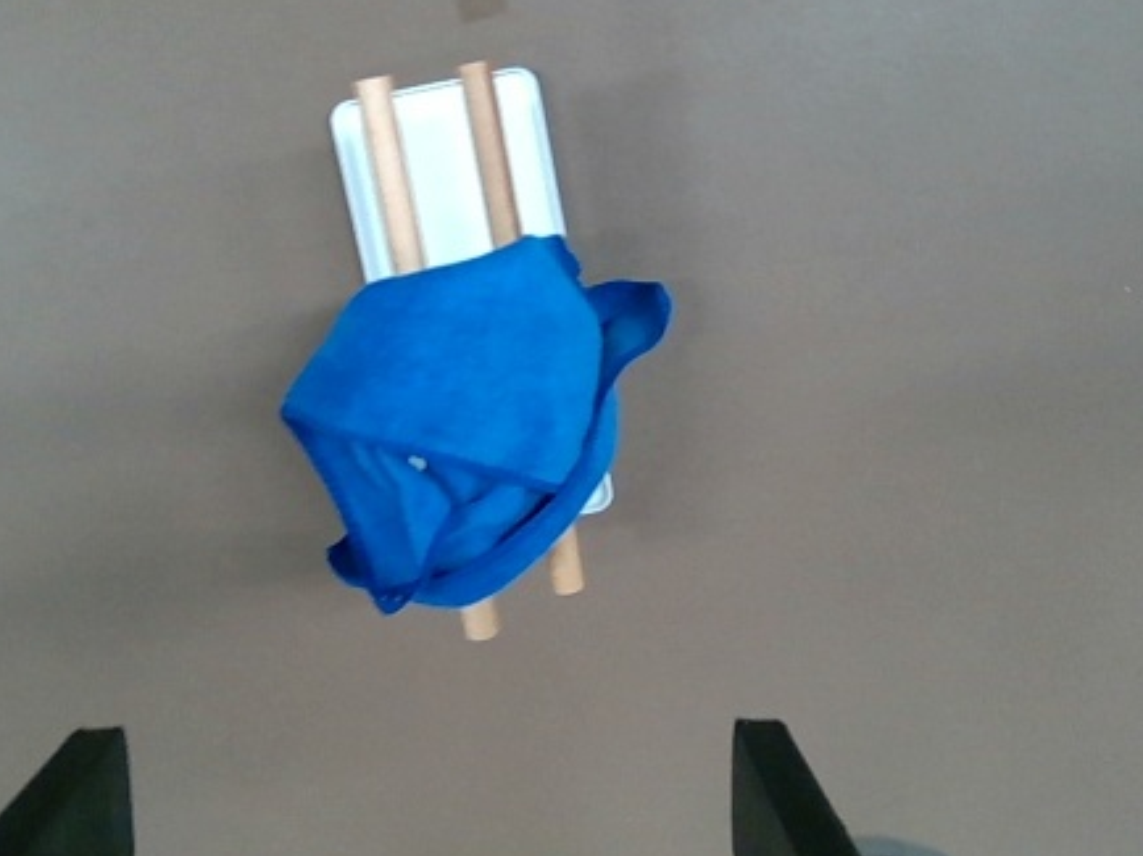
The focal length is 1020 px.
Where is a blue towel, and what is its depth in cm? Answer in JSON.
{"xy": [449, 412], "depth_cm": 41.0}
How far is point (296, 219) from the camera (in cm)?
54.0
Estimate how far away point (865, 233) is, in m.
0.546
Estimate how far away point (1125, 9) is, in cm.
52.6
